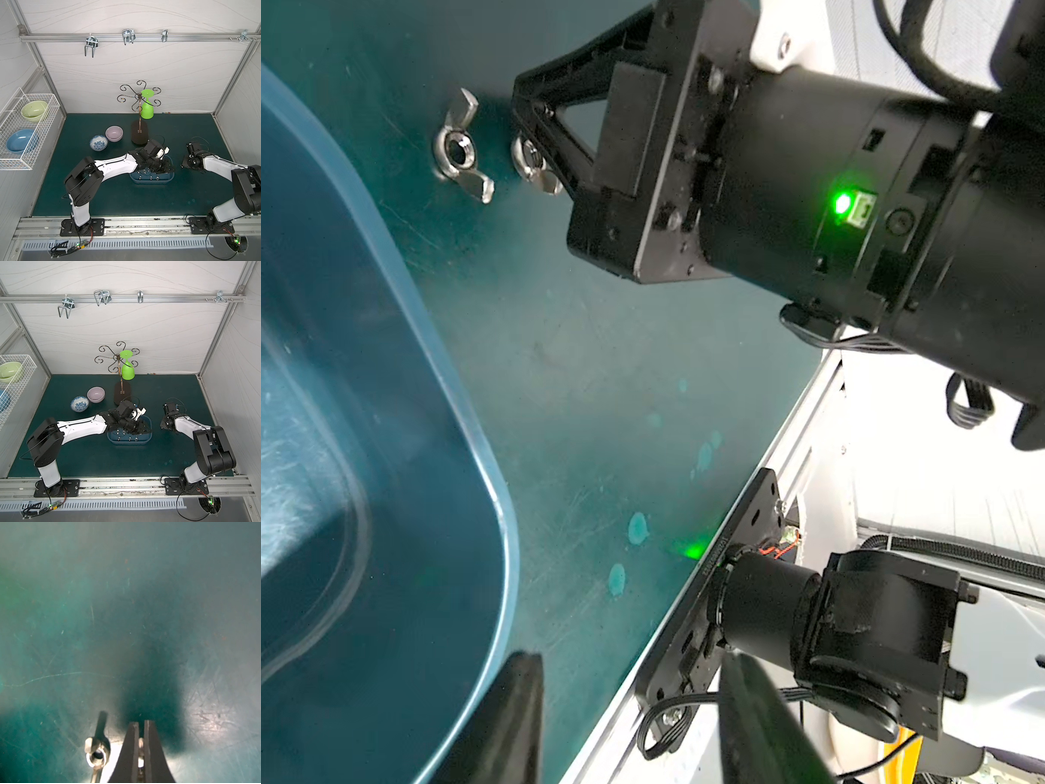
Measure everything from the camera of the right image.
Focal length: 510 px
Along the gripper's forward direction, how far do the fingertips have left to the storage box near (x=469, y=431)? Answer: Roughly 1.8 inches.
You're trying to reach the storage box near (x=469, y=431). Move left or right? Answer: Left, judging by the image.
